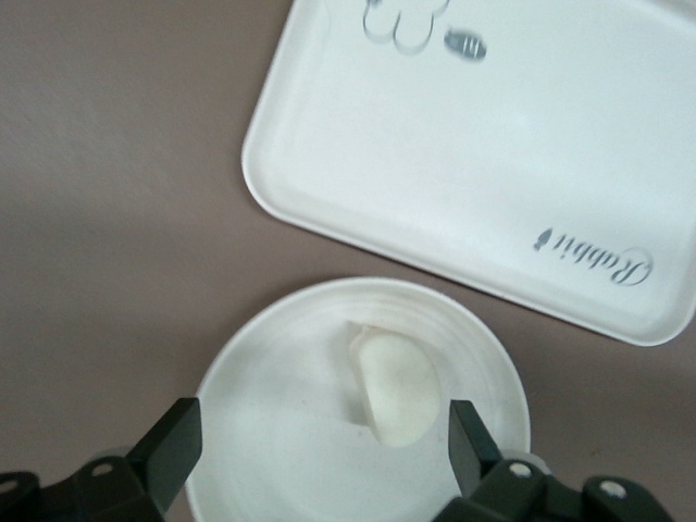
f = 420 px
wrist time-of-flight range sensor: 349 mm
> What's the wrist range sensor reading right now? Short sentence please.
The wrist range sensor reads 349 mm.
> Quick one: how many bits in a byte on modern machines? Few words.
Eight bits
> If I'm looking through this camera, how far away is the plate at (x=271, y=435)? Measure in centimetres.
Somewhere near 25.0 centimetres.
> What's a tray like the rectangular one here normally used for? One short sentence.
It's normally used for carrying or serving food and drinks.
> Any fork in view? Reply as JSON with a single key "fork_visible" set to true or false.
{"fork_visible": false}
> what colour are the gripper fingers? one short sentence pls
The gripper fingers are black.
